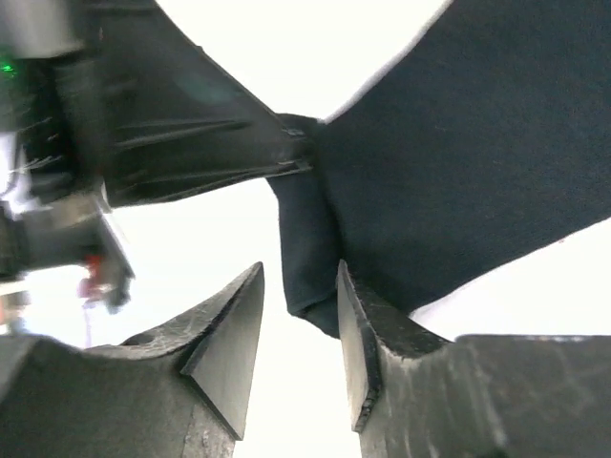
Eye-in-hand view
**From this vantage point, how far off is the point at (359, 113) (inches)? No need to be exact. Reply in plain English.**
Roughly 6 inches from the viewpoint.

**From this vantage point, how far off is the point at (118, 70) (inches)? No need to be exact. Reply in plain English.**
Roughly 4 inches from the viewpoint.

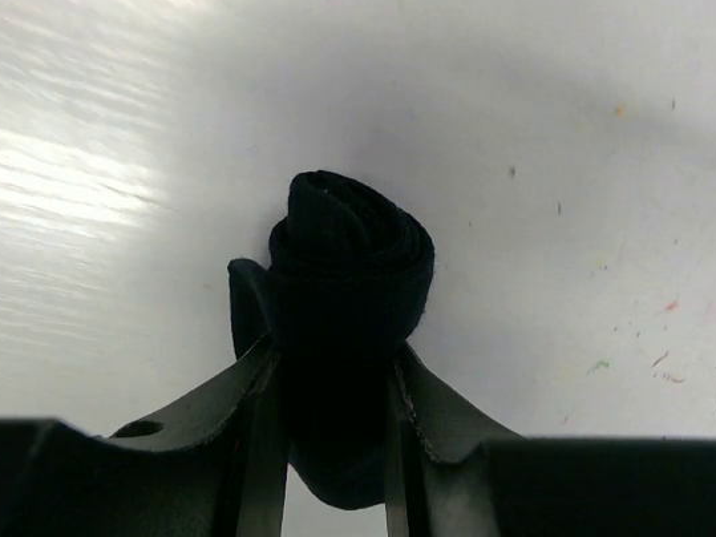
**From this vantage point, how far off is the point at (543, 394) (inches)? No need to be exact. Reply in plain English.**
Roughly 9 inches from the viewpoint.

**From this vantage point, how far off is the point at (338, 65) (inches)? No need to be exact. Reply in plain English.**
Roughly 6 inches from the viewpoint.

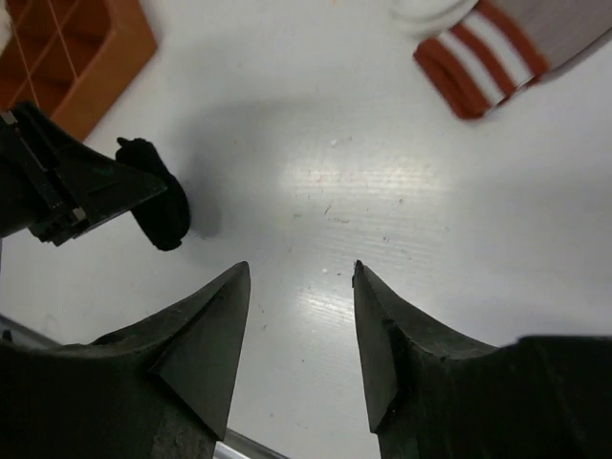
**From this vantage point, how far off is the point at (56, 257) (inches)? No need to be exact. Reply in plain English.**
Roughly 21 inches from the viewpoint.

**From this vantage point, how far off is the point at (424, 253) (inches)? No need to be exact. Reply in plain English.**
Roughly 11 inches from the viewpoint.

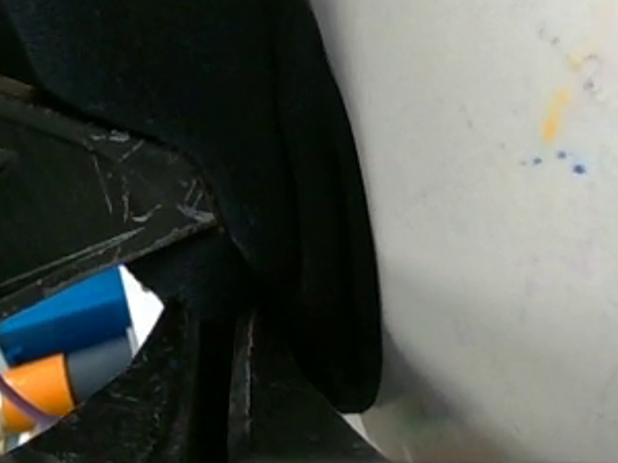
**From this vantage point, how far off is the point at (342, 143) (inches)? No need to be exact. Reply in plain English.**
Roughly 4 inches from the viewpoint.

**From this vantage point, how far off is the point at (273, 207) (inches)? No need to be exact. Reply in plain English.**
Roughly 5 inches from the viewpoint.

